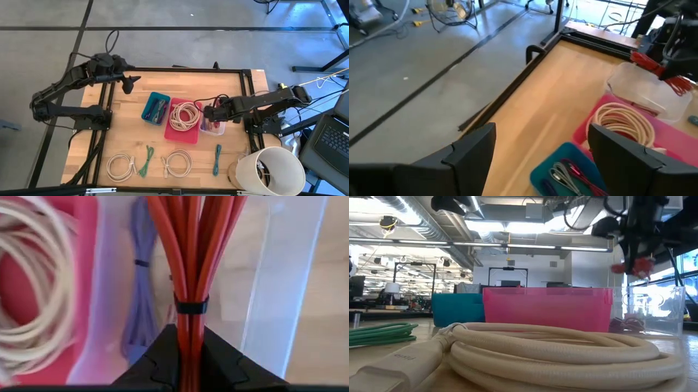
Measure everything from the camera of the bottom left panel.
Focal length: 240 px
Which object lies further away from the lens, the point at (316, 298) or the point at (236, 388)? Answer: Farther: the point at (316, 298)
I'd like the distance from the camera to the point at (231, 295). Answer: The camera is 22.2 cm from the point at (231, 295).
How far into the scene is the point at (20, 340), counting from the camera? Answer: It's roughly 19.9 cm from the lens.
Straight-line distance, the point at (250, 275) to the point at (288, 327)? Answer: I get 5.9 cm.
depth of the point at (134, 295) Answer: Its depth is about 22.8 cm.
Roughly how far is the point at (231, 295) from the point at (134, 295) in the actual scene? Answer: ~9.0 cm
Give me the range from the camera to the point at (250, 275). Answer: Looks like 21.8 cm.
